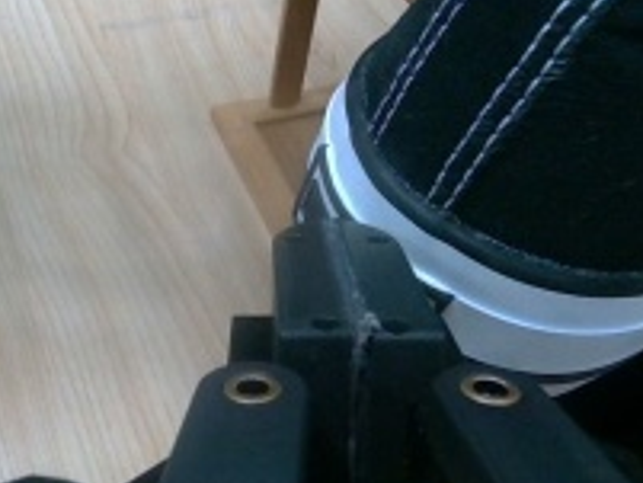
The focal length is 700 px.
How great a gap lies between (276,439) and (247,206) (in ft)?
1.102

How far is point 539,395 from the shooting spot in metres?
0.074

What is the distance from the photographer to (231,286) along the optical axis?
0.362 meters

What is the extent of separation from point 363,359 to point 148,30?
0.445 metres

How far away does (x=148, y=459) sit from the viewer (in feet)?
0.977

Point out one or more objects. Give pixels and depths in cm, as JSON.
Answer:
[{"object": "rack leg", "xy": [299, 11], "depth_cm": 38.2}]

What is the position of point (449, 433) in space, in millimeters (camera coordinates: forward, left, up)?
(70, -13, -19)

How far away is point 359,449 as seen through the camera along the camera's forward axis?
83 mm

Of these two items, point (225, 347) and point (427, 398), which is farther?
point (225, 347)

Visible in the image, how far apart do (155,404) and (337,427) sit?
9.83 inches

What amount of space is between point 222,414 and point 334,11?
49.7 cm

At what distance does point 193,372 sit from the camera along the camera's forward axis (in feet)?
1.071

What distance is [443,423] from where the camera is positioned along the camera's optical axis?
0.072 meters

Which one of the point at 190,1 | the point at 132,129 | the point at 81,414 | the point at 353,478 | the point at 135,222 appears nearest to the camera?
the point at 353,478

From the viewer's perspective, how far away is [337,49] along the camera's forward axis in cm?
49.8

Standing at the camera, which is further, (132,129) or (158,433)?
(132,129)

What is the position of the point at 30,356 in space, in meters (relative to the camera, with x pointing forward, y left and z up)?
(0.316, 0.137, -0.054)

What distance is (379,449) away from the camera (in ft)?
0.269
